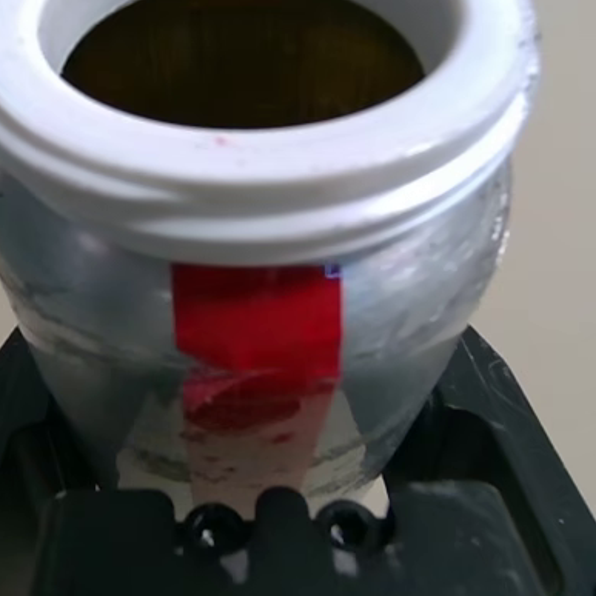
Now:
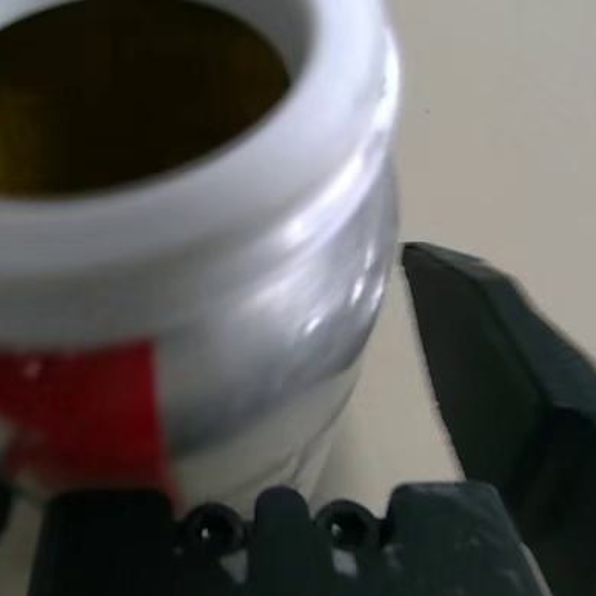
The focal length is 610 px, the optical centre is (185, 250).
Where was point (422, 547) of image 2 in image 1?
on the gripper
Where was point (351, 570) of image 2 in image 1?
on the gripper
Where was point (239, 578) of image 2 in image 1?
on the gripper
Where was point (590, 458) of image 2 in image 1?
on the gripper
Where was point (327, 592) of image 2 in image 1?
on the gripper
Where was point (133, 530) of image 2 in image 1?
on the gripper
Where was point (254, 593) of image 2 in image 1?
on the gripper
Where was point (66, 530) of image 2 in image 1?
on the gripper
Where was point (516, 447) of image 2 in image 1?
on the gripper
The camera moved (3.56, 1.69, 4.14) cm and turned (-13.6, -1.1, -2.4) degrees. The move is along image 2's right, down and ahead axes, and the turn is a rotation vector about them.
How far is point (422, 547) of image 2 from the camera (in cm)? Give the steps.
Match in image 1: it moves with the camera, so can't triangulate
Estimated depth: about 6.0 cm
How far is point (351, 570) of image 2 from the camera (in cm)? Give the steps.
Match in image 1: it moves with the camera, so can't triangulate
Estimated depth: about 5.8 cm
